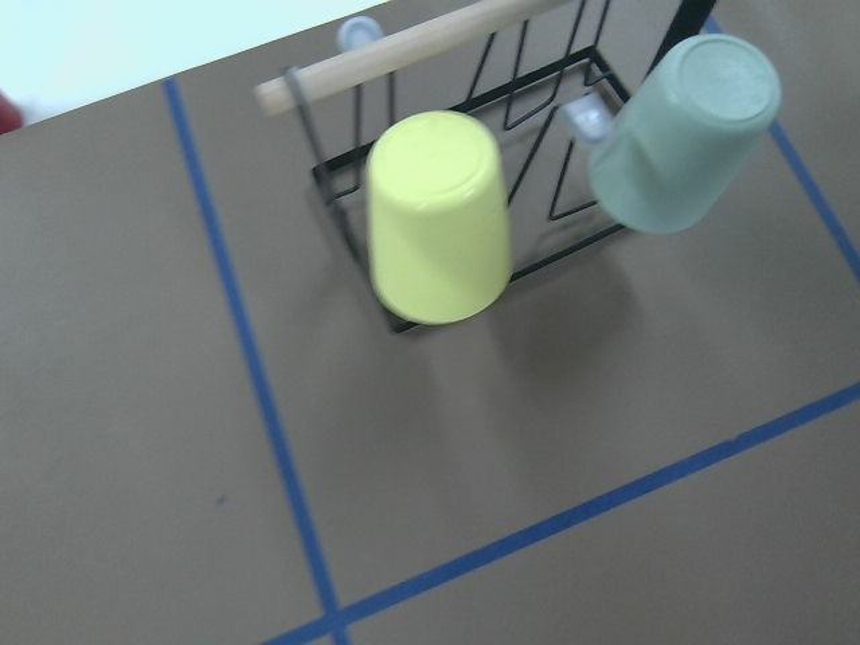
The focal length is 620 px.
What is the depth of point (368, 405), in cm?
38.9
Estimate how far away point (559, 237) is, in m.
0.415
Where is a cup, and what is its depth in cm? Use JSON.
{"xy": [437, 200], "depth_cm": 25.6}
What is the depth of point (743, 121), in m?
0.259
